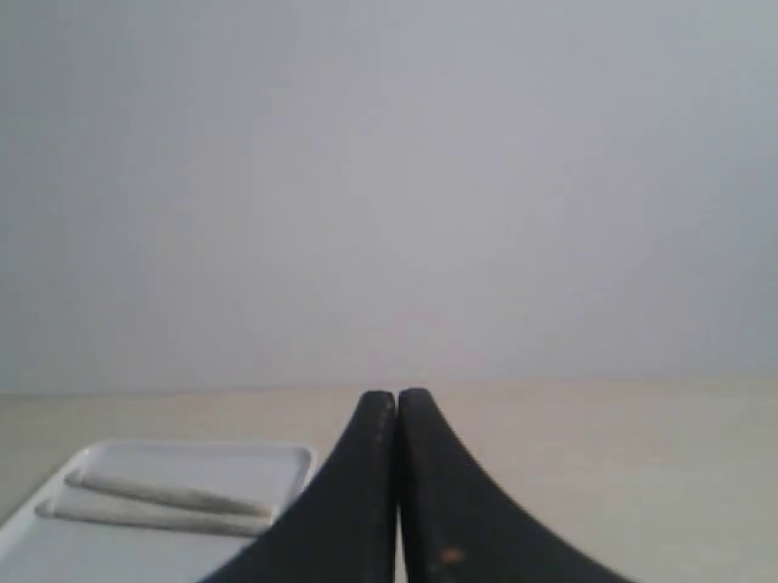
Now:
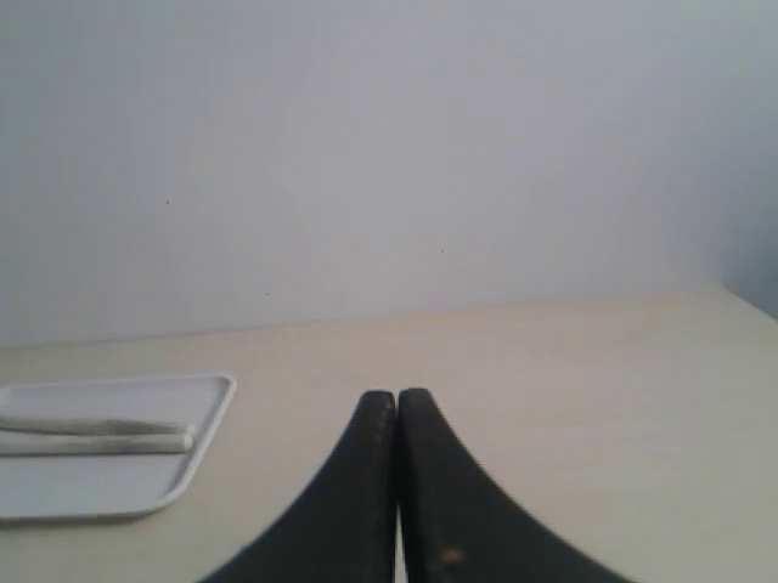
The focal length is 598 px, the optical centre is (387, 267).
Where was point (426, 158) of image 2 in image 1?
[514, 234]
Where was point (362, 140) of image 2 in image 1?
[450, 215]
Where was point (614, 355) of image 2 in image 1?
[713, 456]
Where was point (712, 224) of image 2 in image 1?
out of view
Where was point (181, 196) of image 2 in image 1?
[271, 264]
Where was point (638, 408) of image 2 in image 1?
[741, 527]
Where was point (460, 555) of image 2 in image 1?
on the gripper
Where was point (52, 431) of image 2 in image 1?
[144, 499]
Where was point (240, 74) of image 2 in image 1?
[333, 152]
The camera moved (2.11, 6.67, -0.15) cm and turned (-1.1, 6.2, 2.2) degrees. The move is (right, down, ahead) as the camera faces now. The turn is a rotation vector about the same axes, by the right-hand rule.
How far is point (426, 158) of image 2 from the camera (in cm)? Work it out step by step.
In image 1: (514, 234)
Lens distortion: small
Corrected for the turn = (514, 234) rotated by (1.1, -6.2, -2.2) degrees = (446, 220)
Shift in y = 220 - 158 = 62 px
Pixels from centre = 220 - 267 = -47 px
Depth = (focal length · move down - pixels from centre · move ahead) / shift = (598 · 6.67 - (-47) · (-0.15)) / 62 = (3988.66 - 7.05) / 62 = 3981.61 / 62 = 64.2 cm
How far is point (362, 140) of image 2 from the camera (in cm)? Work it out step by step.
In image 1: (450, 215)
Lens distortion: small
Corrected for the turn = (450, 215) rotated by (1.1, -6.2, -2.2) degrees = (383, 203)
Shift in y = 203 - 140 = 63 px
Pixels from centre = 203 - 267 = -64 px
Depth = (focal length · move down - pixels from centre · move ahead) / shift = (598 · 6.67 - (-64) · (-0.15)) / 63 = (3988.66 - 9.6) / 63 = 3979.06 / 63 = 63.2 cm
